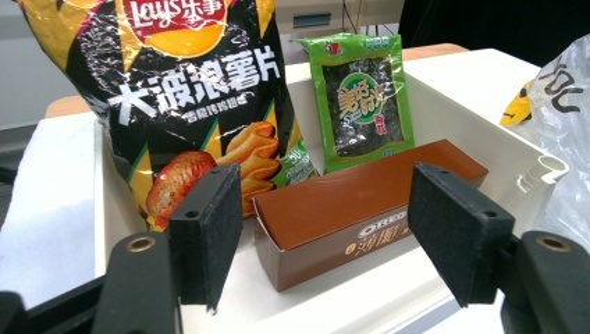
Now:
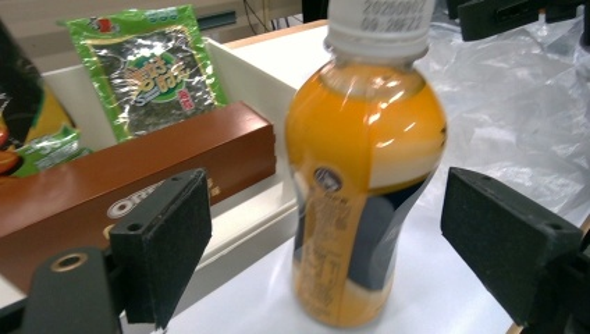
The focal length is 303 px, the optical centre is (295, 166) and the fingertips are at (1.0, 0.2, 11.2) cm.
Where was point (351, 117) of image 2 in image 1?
out of view
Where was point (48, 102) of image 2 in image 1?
[295, 116]
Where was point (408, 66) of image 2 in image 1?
out of view
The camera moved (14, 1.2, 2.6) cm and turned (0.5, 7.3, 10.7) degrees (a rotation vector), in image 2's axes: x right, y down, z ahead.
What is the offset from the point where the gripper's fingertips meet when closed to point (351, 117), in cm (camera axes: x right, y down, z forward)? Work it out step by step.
Same point in image 1: out of view, so can't triangulate
Depth by eye ≈ 9.3 cm
Right of the camera = (x - centre x) · depth / focal length = (351 - 295) · 9.3 / 303 = 1.7 cm
Down from the camera = (y - centre y) · depth / focal length = (117 - 166) · 9.3 / 303 = -1.5 cm
From the fingertips = (right, down, depth) - fingertips = (1.7, -1.5, 9.3) - (1.0, 0.2, 11.2) = (0.7, -1.7, -1.9) cm
Between the fingers? no
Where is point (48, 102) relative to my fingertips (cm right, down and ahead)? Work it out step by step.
Same point in image 1: (295, 116)
Lens distortion: small
Corrected for the turn = (295, 116) rotated by (-0.5, -7.3, -10.7) degrees = (247, 123)
Parallax in x = 247 - 48 = 199 px
Pixels from centre = 247 - 295 = -48 px
Depth = (focal length · move right - pixels from centre · move ahead) / parallax = (303 · 14 - (-48) · 2.6) / 199 = (4242 - (-124.8)) / 199 = 4366.8 / 199 = 21.9 cm
Right of the camera ≈ -18.1 cm
Down from the camera ≈ -4.7 cm
From the fingertips = (right, down, depth) - fingertips = (-18.1, -4.7, 21.9) - (1.0, 0.2, 11.2) = (-19.1, -4.9, 10.7) cm
Between the fingers? no
